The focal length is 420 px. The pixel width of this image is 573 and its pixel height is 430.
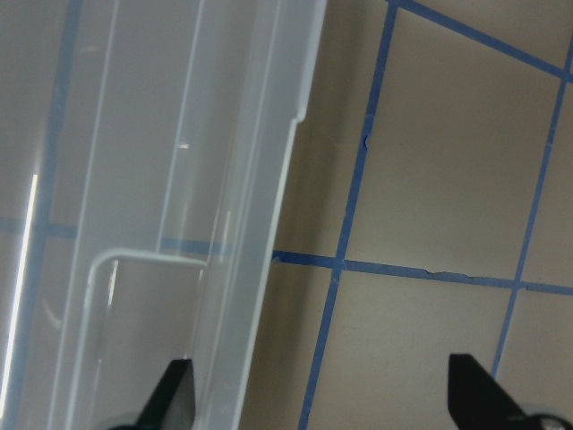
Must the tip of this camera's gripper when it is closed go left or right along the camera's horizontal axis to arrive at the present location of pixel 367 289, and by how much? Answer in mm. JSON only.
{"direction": "right", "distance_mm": 63}

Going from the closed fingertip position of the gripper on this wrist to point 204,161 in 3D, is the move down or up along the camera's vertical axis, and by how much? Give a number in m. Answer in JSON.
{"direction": "up", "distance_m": 0.098}

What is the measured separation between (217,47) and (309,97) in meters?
0.082

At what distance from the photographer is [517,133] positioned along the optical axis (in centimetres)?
43.4

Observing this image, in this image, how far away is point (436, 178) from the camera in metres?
0.404

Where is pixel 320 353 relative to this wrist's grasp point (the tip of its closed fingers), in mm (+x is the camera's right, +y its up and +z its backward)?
(18, -71, -226)

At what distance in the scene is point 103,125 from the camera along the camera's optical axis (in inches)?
11.35

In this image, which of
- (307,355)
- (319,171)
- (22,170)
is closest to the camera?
(22,170)

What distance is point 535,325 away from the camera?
49.2 cm

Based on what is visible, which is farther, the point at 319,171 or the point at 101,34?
the point at 319,171

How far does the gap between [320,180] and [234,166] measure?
0.077 m

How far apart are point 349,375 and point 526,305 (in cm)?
23.6

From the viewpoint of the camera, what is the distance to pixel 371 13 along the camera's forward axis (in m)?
0.351

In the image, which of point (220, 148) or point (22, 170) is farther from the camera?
point (220, 148)

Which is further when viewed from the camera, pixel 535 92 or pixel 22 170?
pixel 535 92

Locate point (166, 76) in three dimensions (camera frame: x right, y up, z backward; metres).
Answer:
(-0.088, 0.099, -0.299)

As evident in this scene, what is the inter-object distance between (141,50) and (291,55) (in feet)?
0.372

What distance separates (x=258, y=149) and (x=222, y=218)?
6.2 centimetres

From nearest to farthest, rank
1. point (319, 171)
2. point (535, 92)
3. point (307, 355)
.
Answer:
point (319, 171)
point (307, 355)
point (535, 92)

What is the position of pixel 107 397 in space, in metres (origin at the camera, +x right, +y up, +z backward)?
(-0.139, -0.140, -0.319)

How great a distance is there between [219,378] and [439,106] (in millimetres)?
315

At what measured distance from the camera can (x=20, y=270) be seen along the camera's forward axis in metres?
0.283

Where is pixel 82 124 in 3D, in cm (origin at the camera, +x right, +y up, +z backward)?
(-14.0, 6.2, -28.3)

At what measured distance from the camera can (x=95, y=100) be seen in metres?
0.284

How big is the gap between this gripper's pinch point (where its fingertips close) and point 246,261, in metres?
0.191

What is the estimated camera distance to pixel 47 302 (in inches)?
11.52

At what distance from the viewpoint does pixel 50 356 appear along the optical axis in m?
0.299
